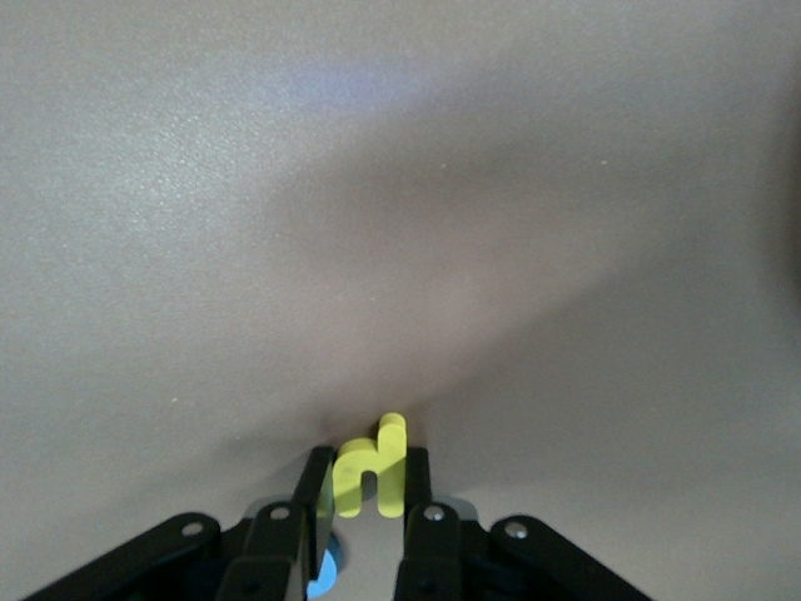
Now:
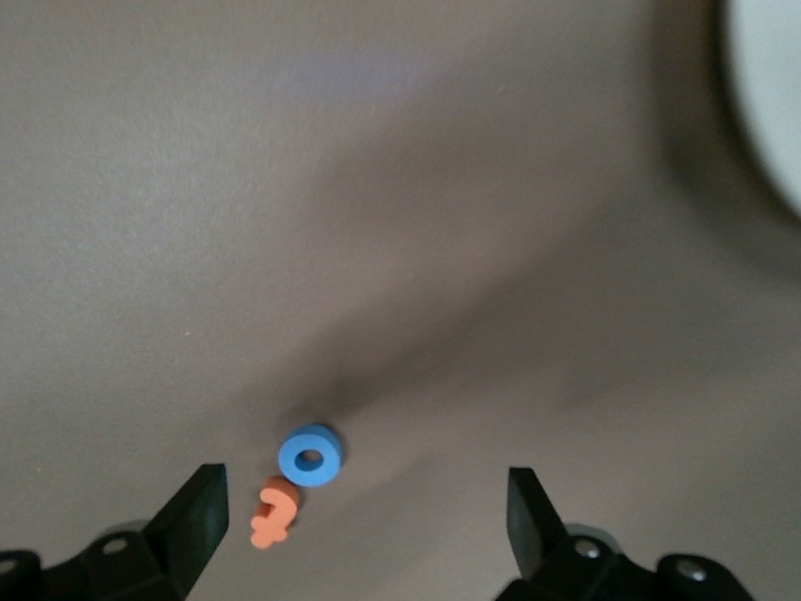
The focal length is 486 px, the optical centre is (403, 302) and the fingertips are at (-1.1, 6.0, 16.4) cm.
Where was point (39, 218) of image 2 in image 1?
[25, 228]
